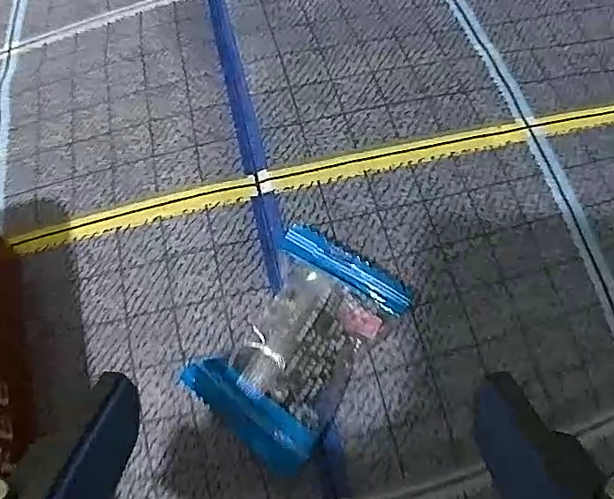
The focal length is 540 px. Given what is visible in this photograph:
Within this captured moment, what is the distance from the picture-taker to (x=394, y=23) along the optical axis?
21.3 cm

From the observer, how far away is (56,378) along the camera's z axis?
0.158 metres

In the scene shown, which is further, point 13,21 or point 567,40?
point 13,21

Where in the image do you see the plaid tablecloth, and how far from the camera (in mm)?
(400,34), 210 mm

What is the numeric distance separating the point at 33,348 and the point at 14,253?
1.44 inches

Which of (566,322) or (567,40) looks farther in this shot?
(567,40)

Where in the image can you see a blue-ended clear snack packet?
(298, 344)

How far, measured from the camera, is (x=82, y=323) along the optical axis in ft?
0.542

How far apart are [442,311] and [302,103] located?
0.091 metres

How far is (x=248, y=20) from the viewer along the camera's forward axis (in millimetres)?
216

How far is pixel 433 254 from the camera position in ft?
0.559

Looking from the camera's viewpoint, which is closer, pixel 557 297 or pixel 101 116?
pixel 557 297

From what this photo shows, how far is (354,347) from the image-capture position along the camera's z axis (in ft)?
0.498

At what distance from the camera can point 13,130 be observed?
0.200 metres

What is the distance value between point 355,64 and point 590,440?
0.159m

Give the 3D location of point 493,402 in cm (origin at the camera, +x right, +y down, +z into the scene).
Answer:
(3.7, 3.0, 10.1)

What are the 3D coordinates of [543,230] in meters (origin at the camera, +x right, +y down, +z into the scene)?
(0.080, -0.006, 0.172)

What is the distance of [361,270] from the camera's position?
153 millimetres

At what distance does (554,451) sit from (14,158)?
0.207 meters
